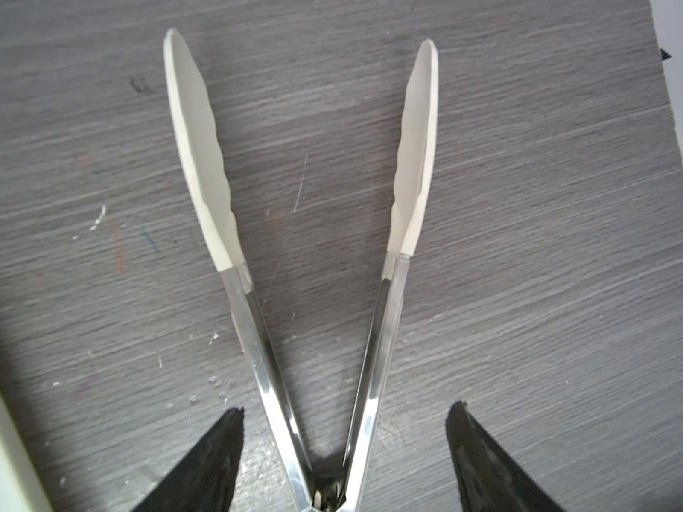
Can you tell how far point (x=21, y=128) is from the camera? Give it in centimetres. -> 12.9 cm from the camera.
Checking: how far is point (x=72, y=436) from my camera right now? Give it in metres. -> Point (x=72, y=436) sits about 0.130 m away.
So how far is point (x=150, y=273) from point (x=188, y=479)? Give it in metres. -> ~0.100 m
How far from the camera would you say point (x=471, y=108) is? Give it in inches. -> It's roughly 6.2 in from the lens.
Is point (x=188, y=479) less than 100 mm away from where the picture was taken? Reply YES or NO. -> YES
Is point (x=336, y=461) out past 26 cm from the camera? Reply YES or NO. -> NO
